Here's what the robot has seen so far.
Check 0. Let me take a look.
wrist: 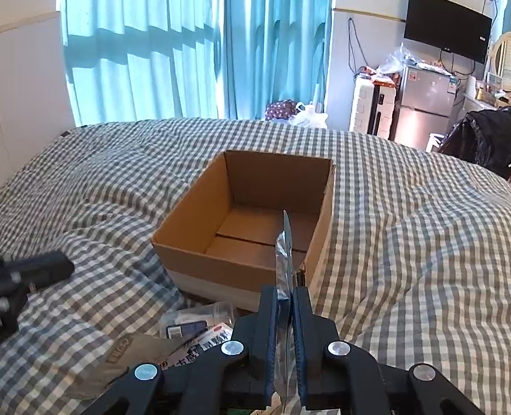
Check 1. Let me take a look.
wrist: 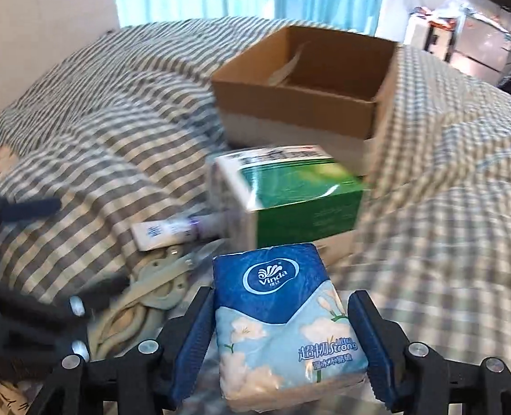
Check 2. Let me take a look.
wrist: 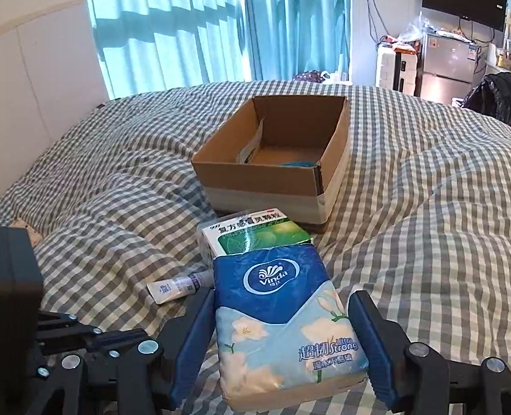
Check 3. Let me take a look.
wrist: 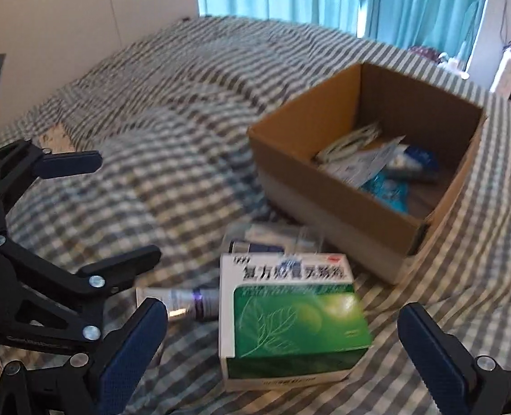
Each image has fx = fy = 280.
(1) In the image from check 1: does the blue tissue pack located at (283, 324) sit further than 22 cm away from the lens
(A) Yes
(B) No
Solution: B
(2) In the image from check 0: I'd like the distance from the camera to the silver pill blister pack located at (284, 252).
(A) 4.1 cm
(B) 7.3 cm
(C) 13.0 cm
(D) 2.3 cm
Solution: C
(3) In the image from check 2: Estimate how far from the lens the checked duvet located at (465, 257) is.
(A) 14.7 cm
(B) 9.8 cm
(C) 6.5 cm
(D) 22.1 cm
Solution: D
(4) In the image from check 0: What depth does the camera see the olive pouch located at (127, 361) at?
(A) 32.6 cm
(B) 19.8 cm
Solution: B
